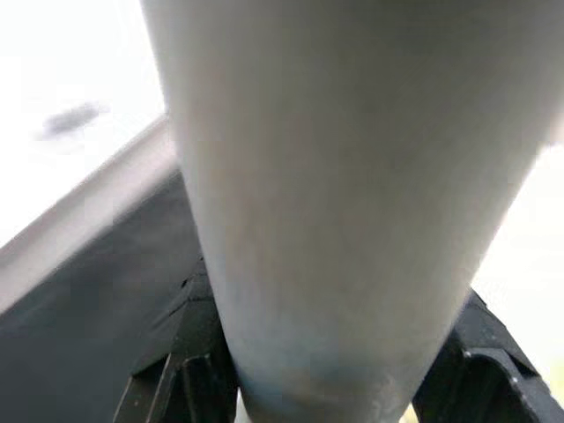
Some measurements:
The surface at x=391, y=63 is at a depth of 40 mm.
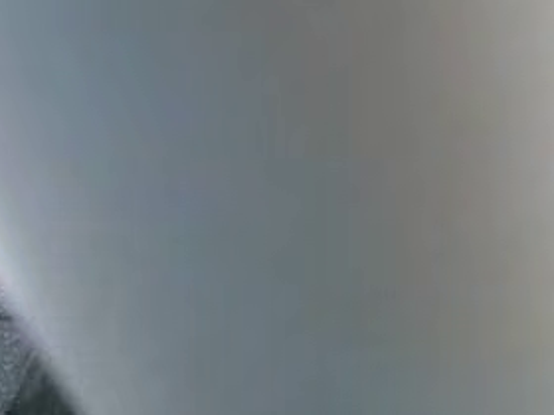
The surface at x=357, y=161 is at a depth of 40 mm.
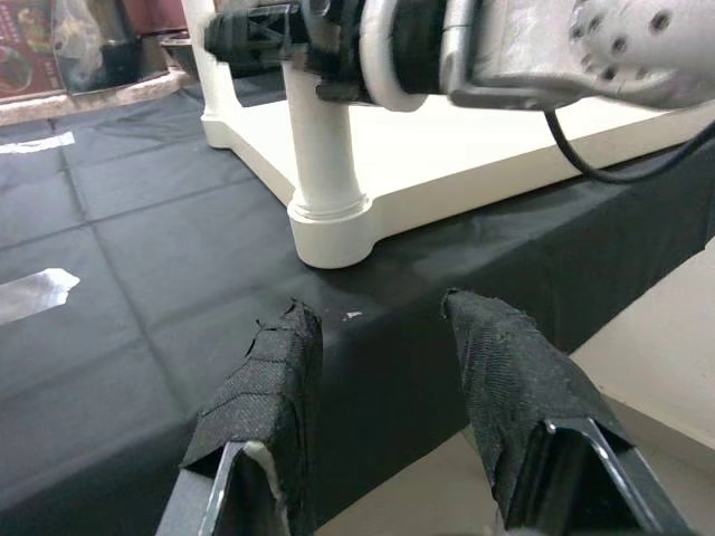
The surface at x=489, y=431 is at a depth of 80 mm.
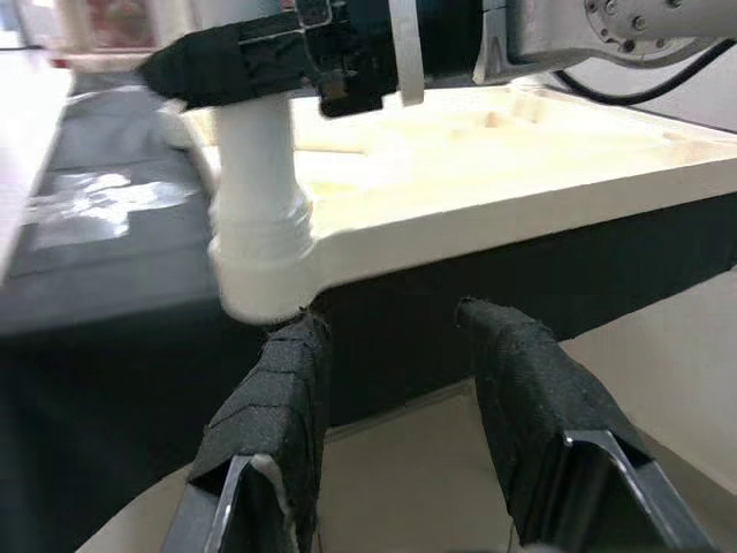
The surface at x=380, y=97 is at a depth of 202 mm.
